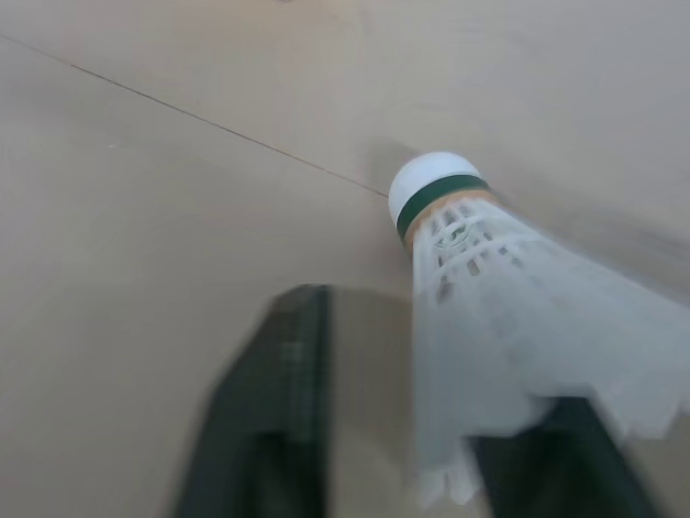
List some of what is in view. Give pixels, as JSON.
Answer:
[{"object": "shuttlecock", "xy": [486, 279]}]

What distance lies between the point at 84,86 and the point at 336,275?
93 millimetres

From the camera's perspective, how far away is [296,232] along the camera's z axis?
0.375ft

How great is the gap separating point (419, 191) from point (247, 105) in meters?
0.062

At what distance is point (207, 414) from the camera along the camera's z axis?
6.3 centimetres

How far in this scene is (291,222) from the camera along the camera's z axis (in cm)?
11.6

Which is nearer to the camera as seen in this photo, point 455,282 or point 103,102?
point 455,282

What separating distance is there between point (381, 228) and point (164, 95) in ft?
0.251

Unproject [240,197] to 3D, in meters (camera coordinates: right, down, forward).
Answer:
(-0.028, -0.017, 0.116)

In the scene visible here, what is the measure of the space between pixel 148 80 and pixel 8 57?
0.127ft

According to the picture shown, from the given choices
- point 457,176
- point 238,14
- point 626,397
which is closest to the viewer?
point 626,397

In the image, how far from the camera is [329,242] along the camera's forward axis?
115mm

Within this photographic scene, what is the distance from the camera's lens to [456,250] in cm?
9.5

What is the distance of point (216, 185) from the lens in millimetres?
116

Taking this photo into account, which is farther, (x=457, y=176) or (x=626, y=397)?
(x=457, y=176)

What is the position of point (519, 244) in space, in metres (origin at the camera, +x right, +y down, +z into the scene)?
(0.037, -0.003, 0.092)

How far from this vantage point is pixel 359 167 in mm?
129

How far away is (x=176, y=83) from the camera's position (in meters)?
0.132
